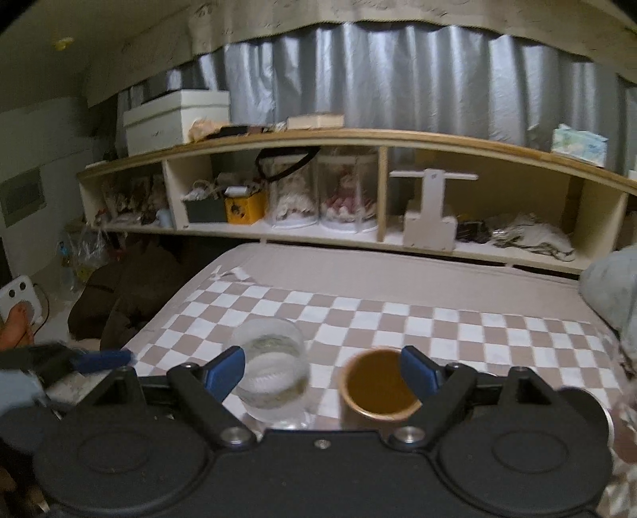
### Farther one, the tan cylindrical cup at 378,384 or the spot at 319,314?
The spot at 319,314

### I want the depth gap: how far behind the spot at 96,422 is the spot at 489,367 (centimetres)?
29.0 cm

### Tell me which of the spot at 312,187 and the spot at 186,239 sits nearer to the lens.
The spot at 312,187

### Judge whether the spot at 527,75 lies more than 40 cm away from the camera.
Yep

